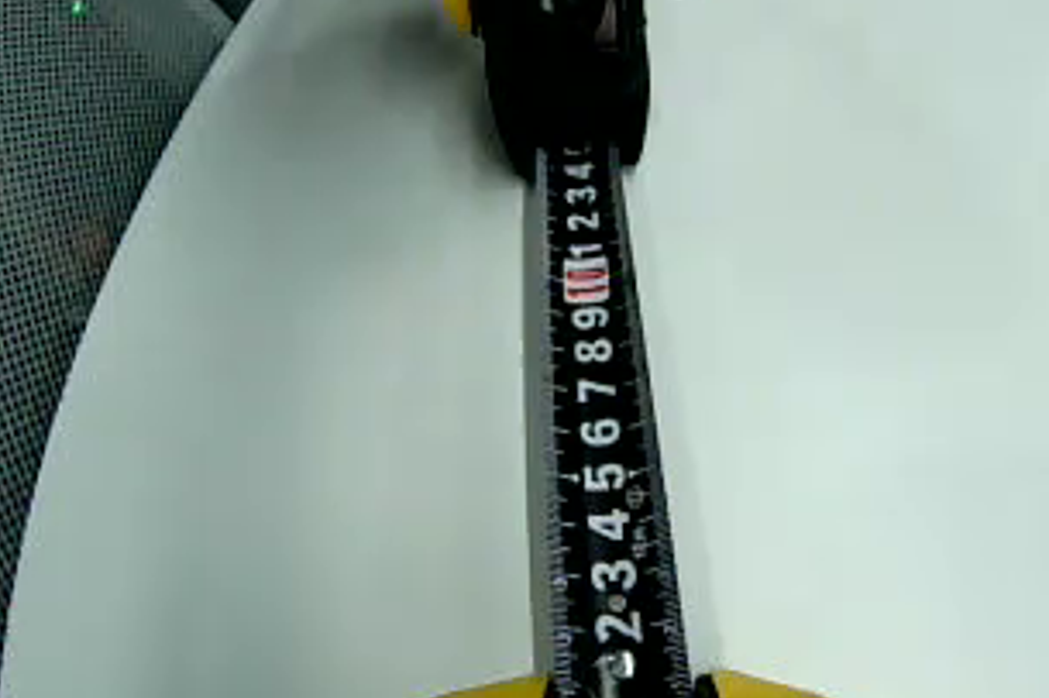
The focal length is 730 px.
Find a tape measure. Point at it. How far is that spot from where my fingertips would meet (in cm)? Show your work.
Where the fingertips would meet: at (649, 651), depth ≈ 12.5 cm
Tape measure: at (610, 548), depth ≈ 13.1 cm
Ahead = object depth - fingertip depth = 13.1 - 12.5 = 0.6 cm
Right of the fingertips ≈ -0.7 cm
Down from the fingertips ≈ -1.9 cm
Total distance = √(ahead² + right² + down²) = √(0.6² + (-0.7)² + (-1.9)²) = 2.1 cm
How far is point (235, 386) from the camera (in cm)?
16.6
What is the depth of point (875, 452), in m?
0.15
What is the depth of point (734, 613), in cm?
13.1
